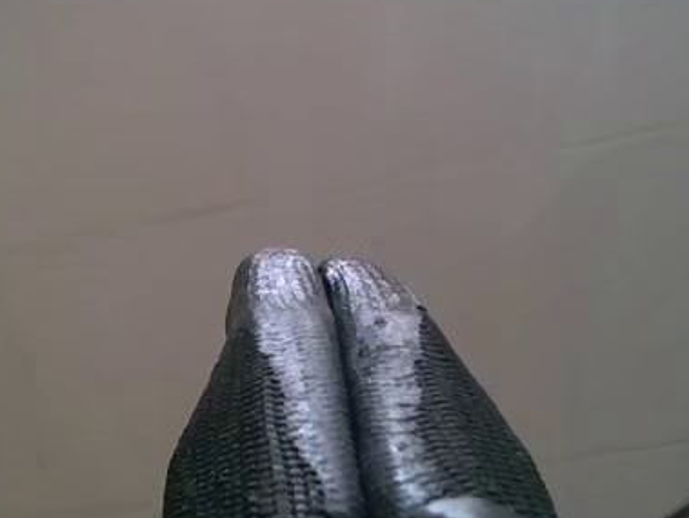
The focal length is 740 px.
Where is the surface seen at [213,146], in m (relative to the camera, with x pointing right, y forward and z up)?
(-0.074, 0.410, 0.064)

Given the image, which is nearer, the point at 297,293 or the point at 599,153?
the point at 297,293

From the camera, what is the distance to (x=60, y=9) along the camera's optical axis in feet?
1.198

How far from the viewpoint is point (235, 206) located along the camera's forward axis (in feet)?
1.413

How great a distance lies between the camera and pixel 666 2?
0.376 m

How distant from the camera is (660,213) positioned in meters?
0.442

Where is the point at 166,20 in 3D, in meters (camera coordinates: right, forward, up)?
(-0.093, 0.371, 0.124)

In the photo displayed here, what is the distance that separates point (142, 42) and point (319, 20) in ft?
0.308

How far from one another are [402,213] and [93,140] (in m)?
0.183

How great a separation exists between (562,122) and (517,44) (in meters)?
0.053

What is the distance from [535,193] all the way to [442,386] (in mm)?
381

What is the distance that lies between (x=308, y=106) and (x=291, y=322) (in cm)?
33.8

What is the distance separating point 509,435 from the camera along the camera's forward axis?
0.070 meters

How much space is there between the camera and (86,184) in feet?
1.382

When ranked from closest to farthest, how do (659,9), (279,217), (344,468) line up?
(344,468) < (659,9) < (279,217)

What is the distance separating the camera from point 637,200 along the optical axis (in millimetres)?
437

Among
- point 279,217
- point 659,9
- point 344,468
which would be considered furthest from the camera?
point 279,217

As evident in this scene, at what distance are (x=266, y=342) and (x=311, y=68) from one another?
13.20 inches

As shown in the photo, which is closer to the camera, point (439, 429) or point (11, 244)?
point (439, 429)

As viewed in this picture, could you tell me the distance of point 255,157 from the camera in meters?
0.415

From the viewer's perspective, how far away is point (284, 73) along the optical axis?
0.389 meters

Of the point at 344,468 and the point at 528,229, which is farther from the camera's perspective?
the point at 528,229

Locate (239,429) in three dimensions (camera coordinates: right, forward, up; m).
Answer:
(-0.009, 0.064, -0.015)
